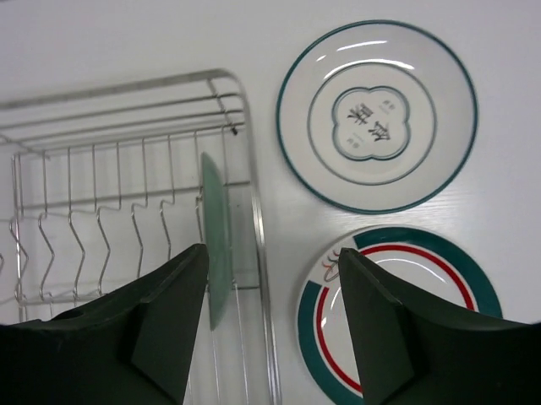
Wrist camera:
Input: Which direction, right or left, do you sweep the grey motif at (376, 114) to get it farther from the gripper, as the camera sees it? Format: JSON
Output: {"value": "right"}
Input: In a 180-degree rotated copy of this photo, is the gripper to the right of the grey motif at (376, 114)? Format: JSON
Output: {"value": "yes"}
